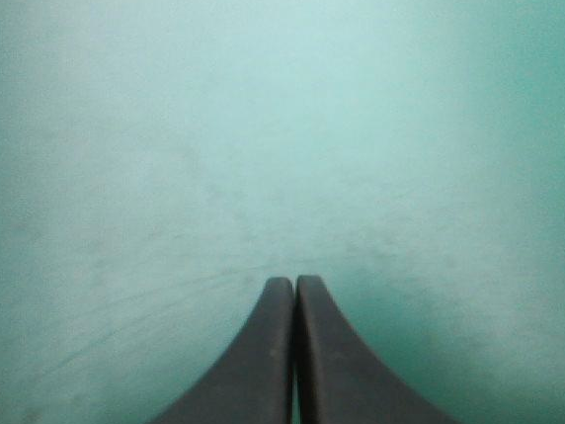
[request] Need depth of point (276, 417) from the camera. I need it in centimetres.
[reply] 7 centimetres
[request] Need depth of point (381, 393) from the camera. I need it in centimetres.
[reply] 7 centimetres
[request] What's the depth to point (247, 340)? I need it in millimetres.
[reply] 88 millimetres
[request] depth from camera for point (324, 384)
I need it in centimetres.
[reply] 7 centimetres
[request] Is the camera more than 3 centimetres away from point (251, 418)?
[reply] yep
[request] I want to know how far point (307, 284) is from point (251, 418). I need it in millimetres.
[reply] 50 millimetres
